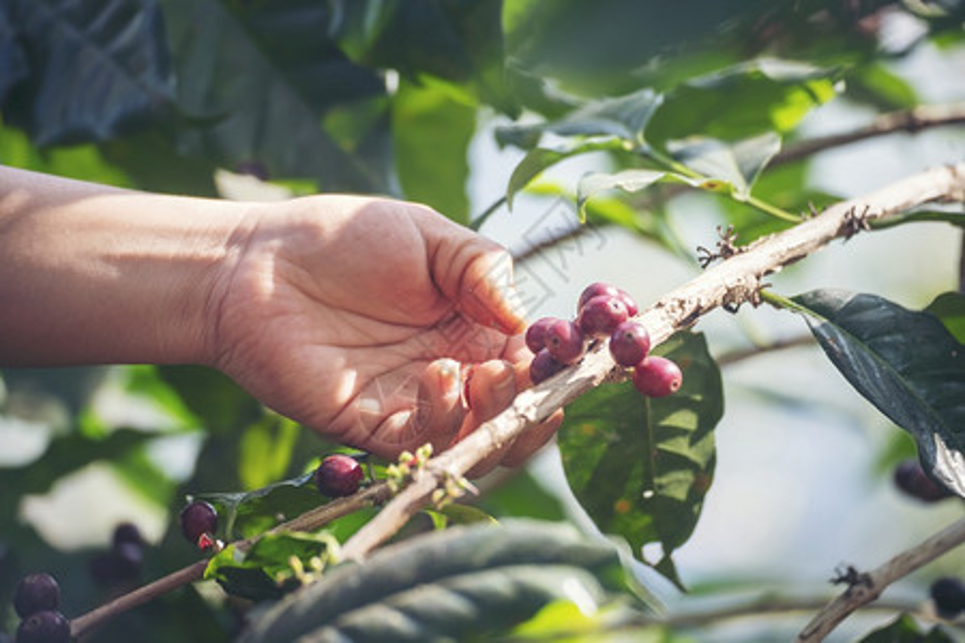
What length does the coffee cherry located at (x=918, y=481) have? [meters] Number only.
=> 0.015
